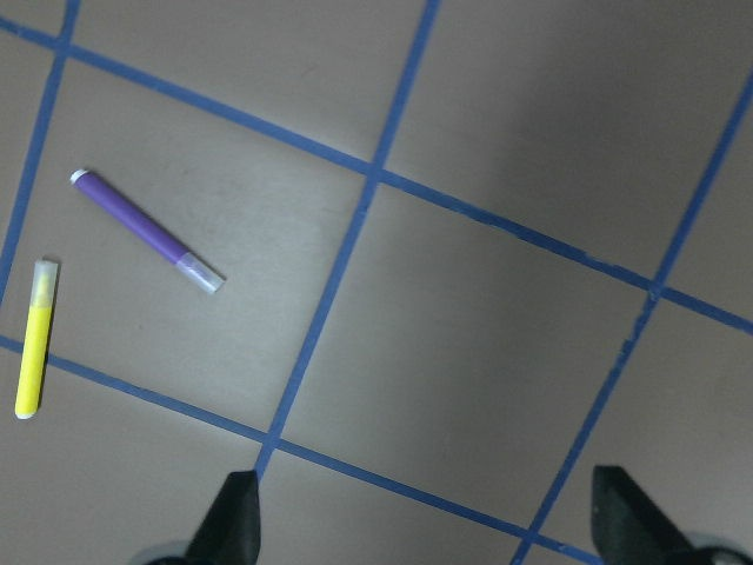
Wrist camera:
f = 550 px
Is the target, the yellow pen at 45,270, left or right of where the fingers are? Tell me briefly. Easy: left.
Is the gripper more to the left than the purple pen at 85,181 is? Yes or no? No.
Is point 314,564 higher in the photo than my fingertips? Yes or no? No.
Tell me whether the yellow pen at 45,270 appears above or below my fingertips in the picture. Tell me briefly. In the picture, the yellow pen at 45,270 is above the fingertips.
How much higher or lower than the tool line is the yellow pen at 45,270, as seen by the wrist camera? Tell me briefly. Target offset 1.5 inches up.
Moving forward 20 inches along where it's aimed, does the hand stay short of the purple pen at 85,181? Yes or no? No.
